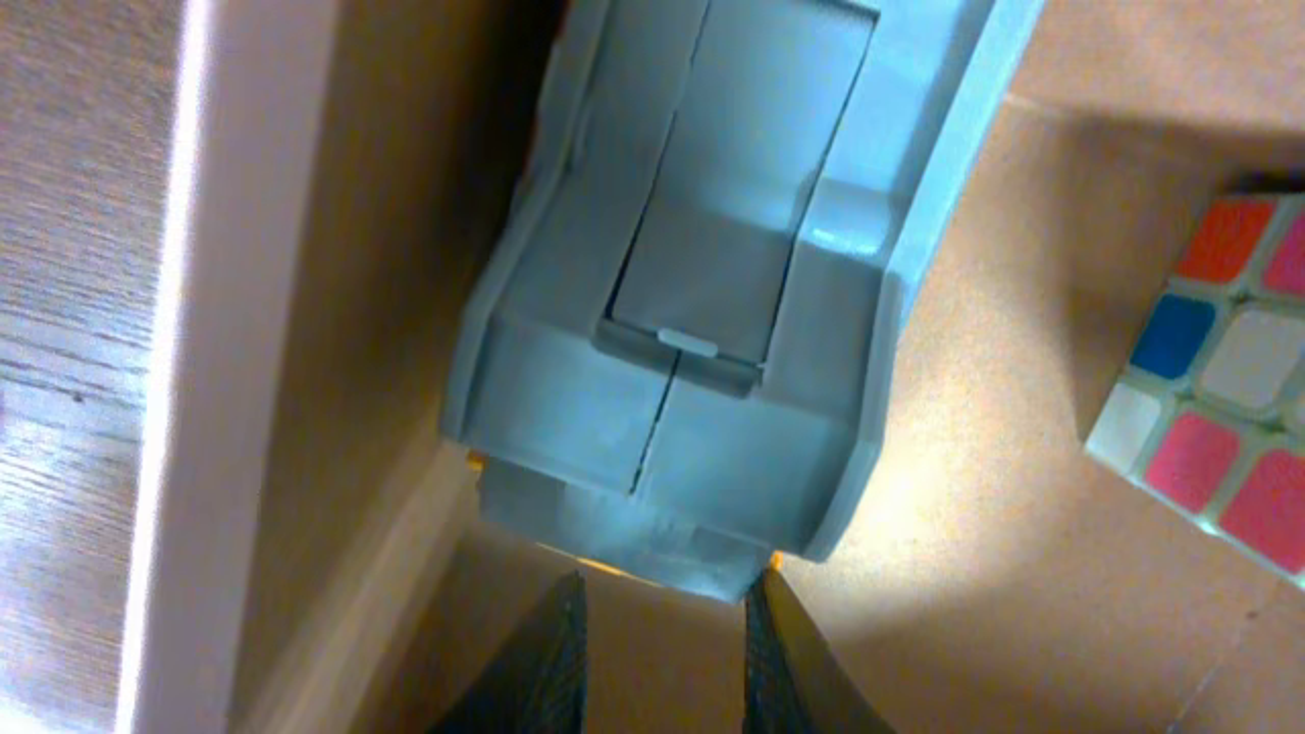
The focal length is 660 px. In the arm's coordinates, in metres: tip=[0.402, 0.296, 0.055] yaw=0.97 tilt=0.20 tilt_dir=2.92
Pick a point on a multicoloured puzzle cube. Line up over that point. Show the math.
Multicoloured puzzle cube: at (1197, 435)
Spot straight below the gripper: (667, 451)
Error right in the picture ≈ 0.095 m
Error up in the picture ≈ 0.017 m
Picture right, in the arm's axes = (cos(yaw), sin(yaw)) = (cos(0.97), sin(0.97)) = (0.565, 0.825)
Picture up, in the arm's axes = (-sin(yaw), cos(yaw)) = (-0.825, 0.565)
Move = error right * picture right + error up * picture up = 0.095 * (0.565, 0.825) + 0.017 * (-0.825, 0.565) = (0.040, 0.088) m
New position = tip + move = (0.402, 0.296) + (0.040, 0.088) = (0.442, 0.384) m
Distance to move = sqrt(0.040^2 + 0.088^2) = 0.097 m
Lined up to begin with (within 0.02 m)? 0.097 >= 0.02, so no
